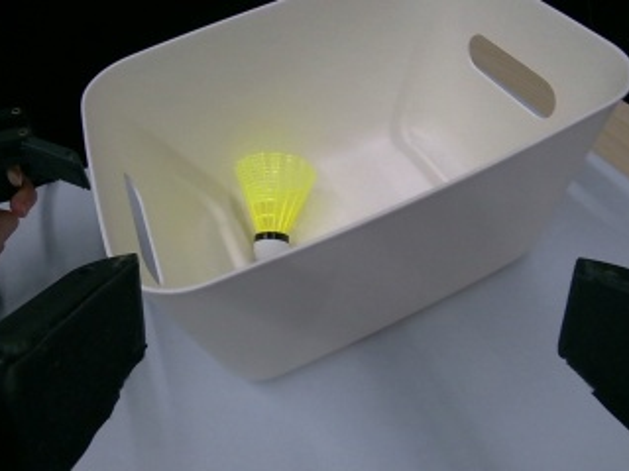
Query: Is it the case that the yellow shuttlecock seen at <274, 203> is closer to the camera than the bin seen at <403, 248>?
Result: nope
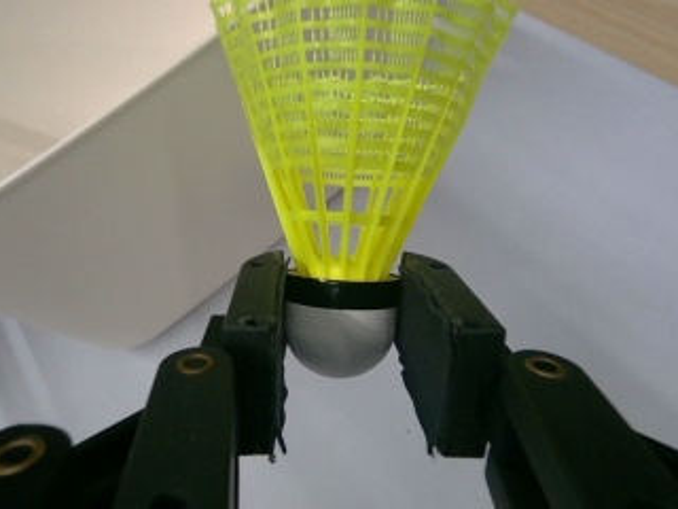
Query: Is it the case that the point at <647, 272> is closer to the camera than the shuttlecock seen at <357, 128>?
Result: nope
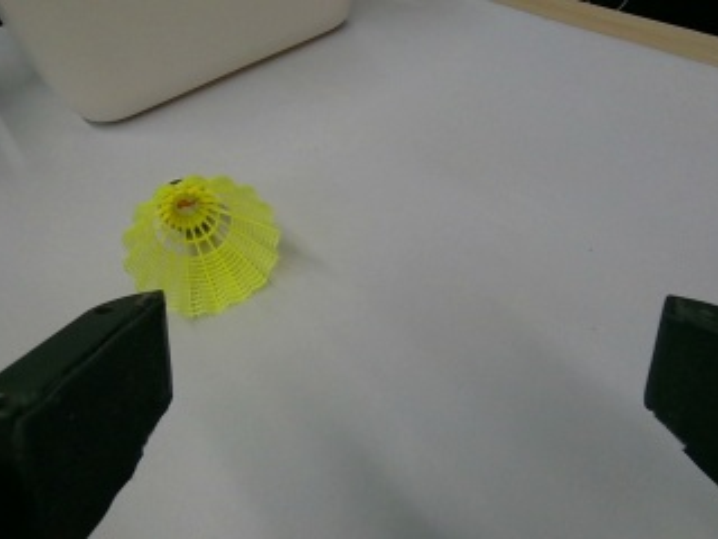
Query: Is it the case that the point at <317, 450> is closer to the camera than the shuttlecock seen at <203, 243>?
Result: yep
